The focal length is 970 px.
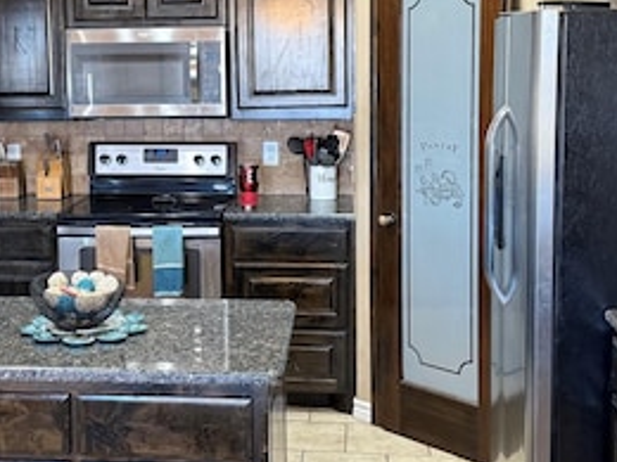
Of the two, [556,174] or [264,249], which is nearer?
[556,174]

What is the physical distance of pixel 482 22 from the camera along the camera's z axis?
12.4 feet

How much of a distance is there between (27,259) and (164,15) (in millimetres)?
1339

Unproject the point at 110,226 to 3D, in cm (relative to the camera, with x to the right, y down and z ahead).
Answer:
(-91, -2, 438)

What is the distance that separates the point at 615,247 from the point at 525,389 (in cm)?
52

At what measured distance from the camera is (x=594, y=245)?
286cm

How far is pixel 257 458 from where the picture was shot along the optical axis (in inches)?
88.8

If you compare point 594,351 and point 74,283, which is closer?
point 74,283

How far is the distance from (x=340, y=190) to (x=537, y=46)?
7.18 feet

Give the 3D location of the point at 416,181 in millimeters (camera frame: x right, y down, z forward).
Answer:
(451, -216, 4159)

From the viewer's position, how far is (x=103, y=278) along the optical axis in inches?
97.6

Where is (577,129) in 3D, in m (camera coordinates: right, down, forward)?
(0.76, -0.29, 2.81)

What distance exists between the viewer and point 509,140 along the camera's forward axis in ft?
10.1

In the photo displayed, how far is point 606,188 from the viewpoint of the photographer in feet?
9.25

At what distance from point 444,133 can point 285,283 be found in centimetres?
105

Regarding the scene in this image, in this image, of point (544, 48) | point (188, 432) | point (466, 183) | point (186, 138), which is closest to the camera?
point (188, 432)

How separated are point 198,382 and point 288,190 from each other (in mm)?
2882

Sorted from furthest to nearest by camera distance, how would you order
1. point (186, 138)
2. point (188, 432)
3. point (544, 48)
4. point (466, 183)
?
point (186, 138) > point (466, 183) > point (544, 48) > point (188, 432)

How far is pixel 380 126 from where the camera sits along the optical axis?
166 inches

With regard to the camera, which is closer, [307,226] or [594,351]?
[594,351]

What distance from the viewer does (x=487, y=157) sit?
3.23 metres

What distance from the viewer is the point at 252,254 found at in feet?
14.7

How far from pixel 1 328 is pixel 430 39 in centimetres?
222
